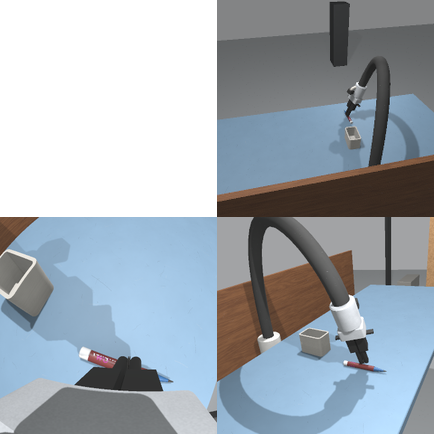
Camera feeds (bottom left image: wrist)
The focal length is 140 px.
Who's farther from the camera here, the bin at 28,287 or the surface at 64,248? surface at 64,248
What's the spatial distance between the bin at 28,287 and the marker at 105,360, in cm? Roughly is fine. 13
Between the surface at 193,290 and the marker at 105,360, what's closest to the camera? marker at 105,360
In this image, is the surface at 128,383 over 3.1 cm away from the camera? Return a boolean. true
